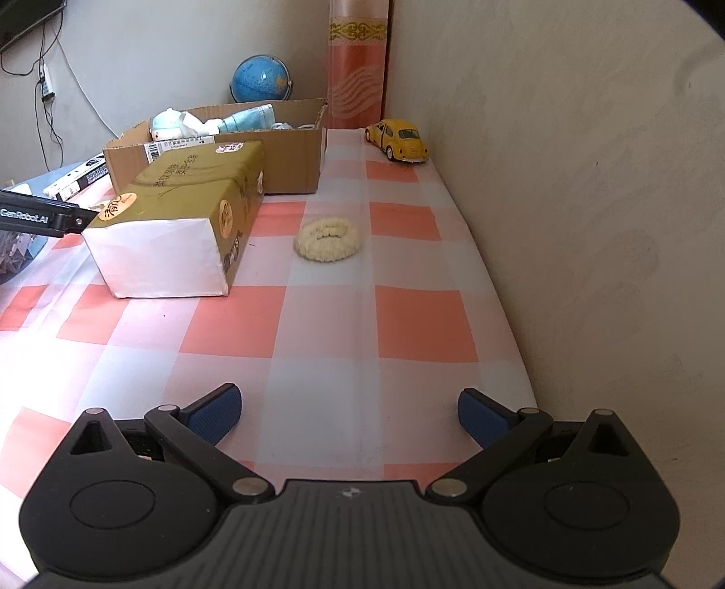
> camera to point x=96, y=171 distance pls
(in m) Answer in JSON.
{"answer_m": 0.36}
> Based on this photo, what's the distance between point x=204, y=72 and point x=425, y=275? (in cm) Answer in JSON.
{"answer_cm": 131}
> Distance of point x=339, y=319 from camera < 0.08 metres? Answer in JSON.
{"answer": false}
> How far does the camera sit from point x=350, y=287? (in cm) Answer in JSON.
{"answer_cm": 21}
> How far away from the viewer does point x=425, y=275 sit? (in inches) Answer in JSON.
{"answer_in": 9}
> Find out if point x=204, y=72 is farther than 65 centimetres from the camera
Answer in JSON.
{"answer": true}
